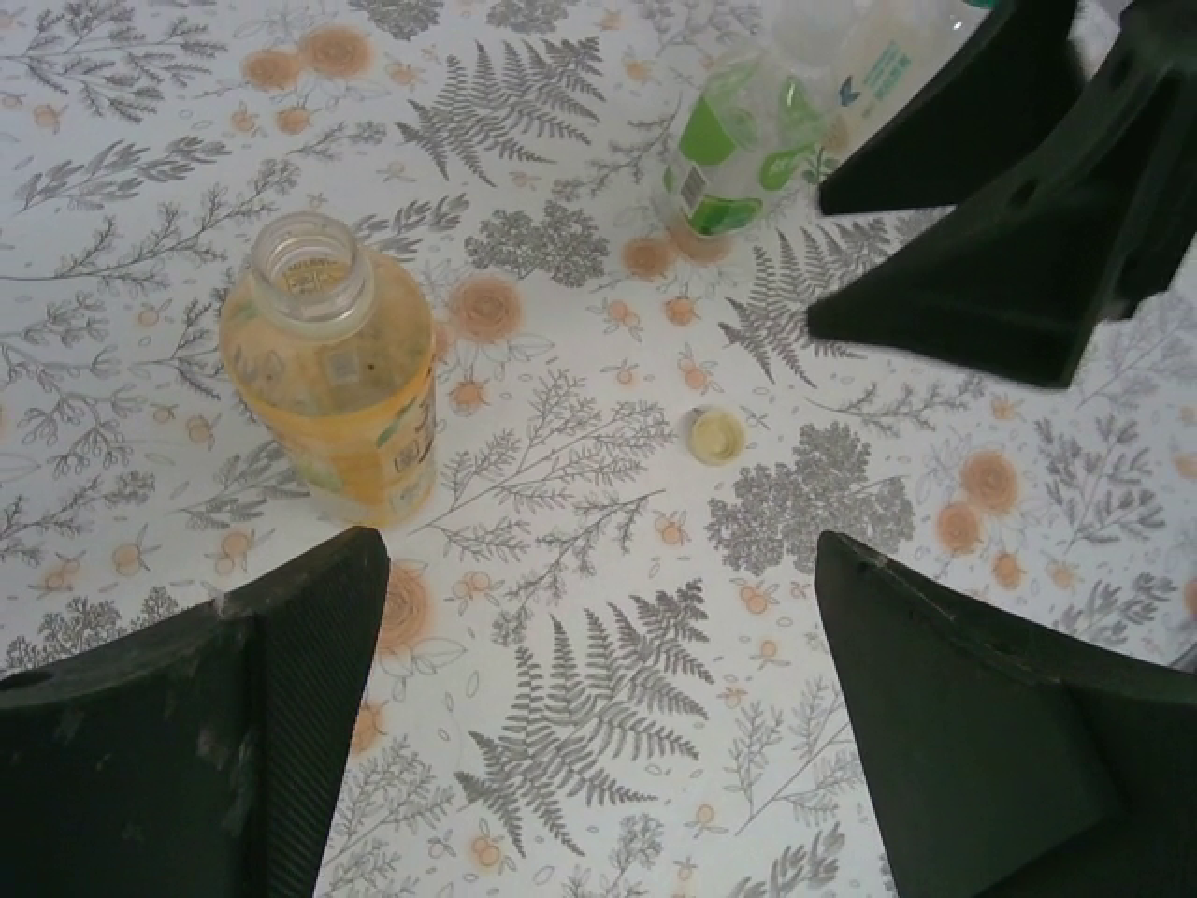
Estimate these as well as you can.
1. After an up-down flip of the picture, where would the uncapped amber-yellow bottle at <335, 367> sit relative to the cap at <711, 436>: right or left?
left
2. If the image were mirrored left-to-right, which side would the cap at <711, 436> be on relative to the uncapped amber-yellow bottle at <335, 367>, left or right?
left
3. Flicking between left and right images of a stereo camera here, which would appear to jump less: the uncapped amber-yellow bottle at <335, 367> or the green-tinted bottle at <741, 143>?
the green-tinted bottle
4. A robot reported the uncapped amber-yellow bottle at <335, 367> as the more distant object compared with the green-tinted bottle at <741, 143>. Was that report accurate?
no
